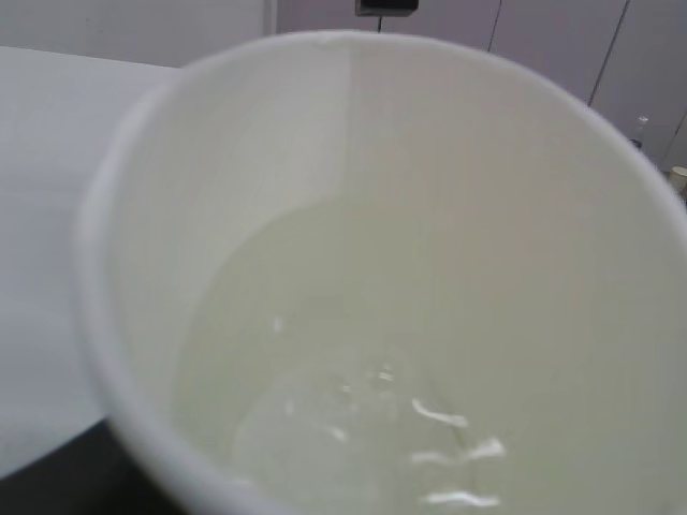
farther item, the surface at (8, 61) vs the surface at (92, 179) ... the surface at (8, 61)
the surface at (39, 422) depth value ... 19 centimeters
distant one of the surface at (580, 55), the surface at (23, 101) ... the surface at (580, 55)
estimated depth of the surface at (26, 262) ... 25 centimeters
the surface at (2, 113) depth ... 38 centimeters
